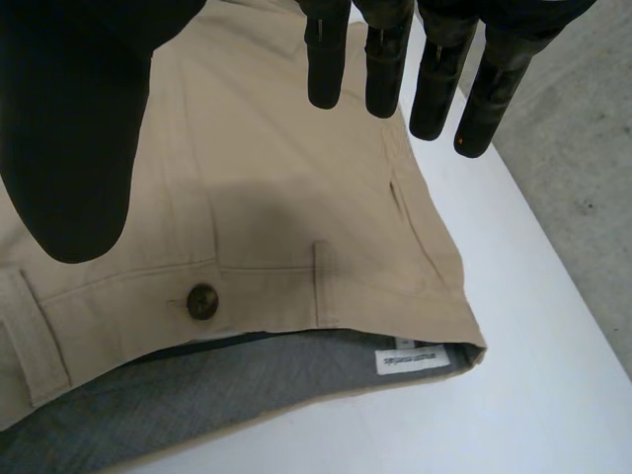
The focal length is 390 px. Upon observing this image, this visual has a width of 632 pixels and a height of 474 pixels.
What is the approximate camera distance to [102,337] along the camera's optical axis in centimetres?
18.9

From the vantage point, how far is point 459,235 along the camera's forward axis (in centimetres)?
45.5

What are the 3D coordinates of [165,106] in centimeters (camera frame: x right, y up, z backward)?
(-10.4, 9.1, -27.5)

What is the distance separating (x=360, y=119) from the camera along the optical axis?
423mm

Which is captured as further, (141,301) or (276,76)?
(276,76)

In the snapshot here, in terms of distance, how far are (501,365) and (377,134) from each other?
26.9 cm

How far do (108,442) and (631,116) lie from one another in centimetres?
73.3

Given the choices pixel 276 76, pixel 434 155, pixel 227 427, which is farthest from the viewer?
pixel 434 155

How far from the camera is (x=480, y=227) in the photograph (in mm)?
502

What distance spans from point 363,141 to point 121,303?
28.7 cm

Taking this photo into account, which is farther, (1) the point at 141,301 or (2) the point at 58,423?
(1) the point at 141,301

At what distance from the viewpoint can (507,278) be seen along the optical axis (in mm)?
479

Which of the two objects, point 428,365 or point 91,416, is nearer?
point 91,416

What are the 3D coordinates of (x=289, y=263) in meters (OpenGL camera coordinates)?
(-0.016, -0.021, -0.275)

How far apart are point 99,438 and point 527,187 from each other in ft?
2.323

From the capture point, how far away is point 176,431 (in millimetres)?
189

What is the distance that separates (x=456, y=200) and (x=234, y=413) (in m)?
0.390

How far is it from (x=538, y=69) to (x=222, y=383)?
27.83 inches

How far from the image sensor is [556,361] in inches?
18.05

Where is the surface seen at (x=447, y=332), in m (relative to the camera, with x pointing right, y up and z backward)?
(0.114, -0.083, -0.327)

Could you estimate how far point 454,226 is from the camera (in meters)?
0.458

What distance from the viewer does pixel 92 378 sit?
179mm

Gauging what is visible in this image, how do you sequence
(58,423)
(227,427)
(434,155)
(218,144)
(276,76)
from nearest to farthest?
1. (58,423)
2. (227,427)
3. (218,144)
4. (276,76)
5. (434,155)
